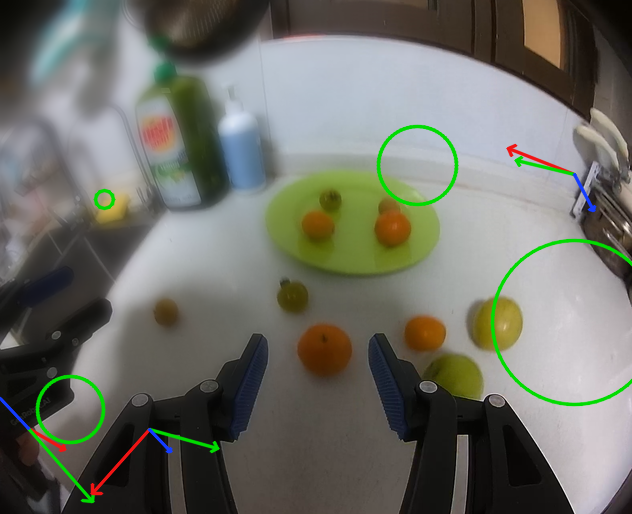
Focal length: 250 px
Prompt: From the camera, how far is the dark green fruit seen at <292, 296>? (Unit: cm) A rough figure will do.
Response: 21 centimeters

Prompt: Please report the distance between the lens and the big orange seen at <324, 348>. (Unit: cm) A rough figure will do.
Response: 16 centimeters

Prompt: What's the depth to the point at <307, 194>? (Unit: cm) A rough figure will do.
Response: 35 centimeters

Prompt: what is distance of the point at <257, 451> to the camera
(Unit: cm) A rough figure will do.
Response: 14 centimeters

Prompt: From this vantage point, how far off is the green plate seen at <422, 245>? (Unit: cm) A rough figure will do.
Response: 26 centimeters

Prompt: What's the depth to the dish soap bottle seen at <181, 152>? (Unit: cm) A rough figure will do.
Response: 29 centimeters

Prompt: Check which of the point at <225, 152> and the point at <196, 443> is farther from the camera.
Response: the point at <225, 152>

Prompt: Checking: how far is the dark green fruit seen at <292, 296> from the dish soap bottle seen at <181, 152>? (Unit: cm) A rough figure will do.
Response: 26 centimeters

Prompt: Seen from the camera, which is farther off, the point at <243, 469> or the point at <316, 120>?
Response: the point at <316, 120>

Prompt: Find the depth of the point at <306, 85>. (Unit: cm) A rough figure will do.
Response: 33 centimeters

